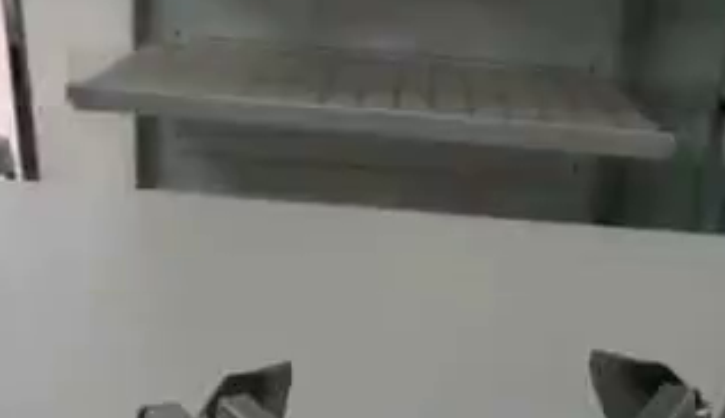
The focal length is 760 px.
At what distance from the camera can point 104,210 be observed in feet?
1.895

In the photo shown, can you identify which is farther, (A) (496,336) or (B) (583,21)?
(B) (583,21)

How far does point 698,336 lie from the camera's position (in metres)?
0.444

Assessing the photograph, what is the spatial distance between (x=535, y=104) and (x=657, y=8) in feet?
1.189

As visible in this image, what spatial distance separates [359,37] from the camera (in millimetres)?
1449

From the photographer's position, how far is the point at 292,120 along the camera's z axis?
112.4cm

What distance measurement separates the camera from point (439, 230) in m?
0.570

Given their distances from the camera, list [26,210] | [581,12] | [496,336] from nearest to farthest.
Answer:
1. [496,336]
2. [26,210]
3. [581,12]

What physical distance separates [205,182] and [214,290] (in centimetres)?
110.1

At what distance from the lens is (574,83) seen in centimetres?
135.0

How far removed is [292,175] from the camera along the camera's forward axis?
1.520 meters

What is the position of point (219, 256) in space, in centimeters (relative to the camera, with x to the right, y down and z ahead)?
(-9.4, 3.1, 51.6)

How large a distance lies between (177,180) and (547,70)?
755mm

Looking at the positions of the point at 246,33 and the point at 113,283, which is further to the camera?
the point at 246,33

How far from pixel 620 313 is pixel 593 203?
3.446 ft

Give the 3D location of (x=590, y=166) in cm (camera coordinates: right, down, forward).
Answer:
(44.4, -8.2, 144.4)

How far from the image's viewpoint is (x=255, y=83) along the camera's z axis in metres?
1.212

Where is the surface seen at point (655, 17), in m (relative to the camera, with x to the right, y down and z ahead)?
(0.538, -0.351, 1.355)

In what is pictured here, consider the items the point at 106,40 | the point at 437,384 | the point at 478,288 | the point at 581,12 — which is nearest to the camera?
the point at 437,384

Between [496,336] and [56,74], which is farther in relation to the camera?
[56,74]

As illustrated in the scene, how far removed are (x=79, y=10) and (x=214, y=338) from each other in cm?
146.0

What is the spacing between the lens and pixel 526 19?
1401mm

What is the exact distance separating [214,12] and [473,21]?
1.597 ft
